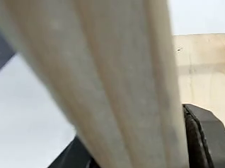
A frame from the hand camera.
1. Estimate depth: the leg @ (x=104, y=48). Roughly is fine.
About 0.04 metres.
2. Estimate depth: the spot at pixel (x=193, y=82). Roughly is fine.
About 0.21 metres.
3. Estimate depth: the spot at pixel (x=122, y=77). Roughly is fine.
About 0.04 metres.
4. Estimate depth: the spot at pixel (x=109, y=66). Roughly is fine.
About 0.04 metres.
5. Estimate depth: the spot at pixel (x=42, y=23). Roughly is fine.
About 0.04 metres.
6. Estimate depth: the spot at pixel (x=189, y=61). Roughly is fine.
About 0.25 metres.
